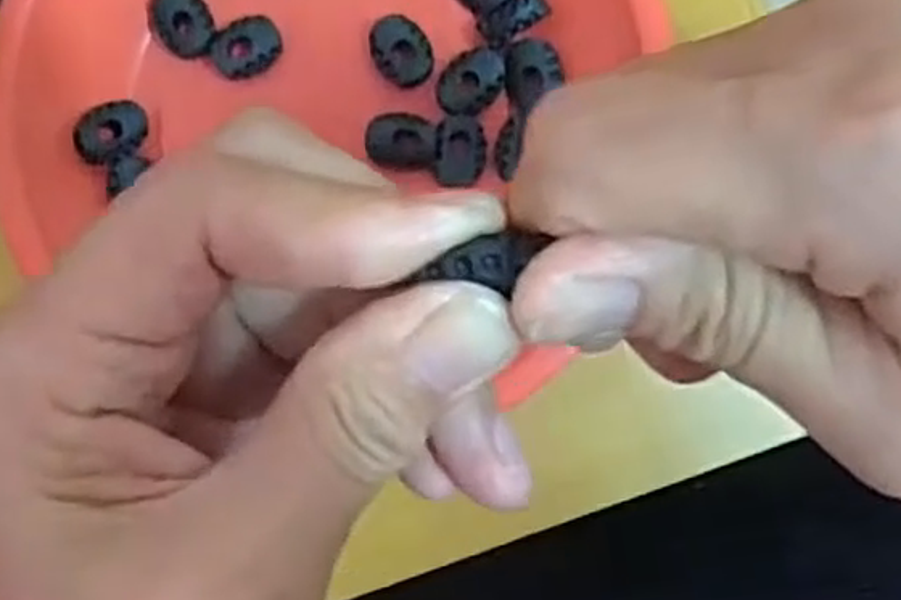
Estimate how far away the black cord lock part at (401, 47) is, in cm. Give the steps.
Endpoints: (402, 15), (402, 89)
Real size: about 2.3 cm
Apparent size = 89 - 15 = 74 px
Focal length: about 1070 px
Distance from the camera = focal length * real size / apparent size = 1070 * 2.3 / 74 = 33.3 cm
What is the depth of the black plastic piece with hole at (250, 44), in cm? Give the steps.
Endpoints: (209, 48), (283, 48)
Real size: about 2.3 cm
Apparent size = 283 - 209 = 74 px
Distance from the camera = focal length * real size / apparent size = 1070 * 2.3 / 74 = 33.3 cm
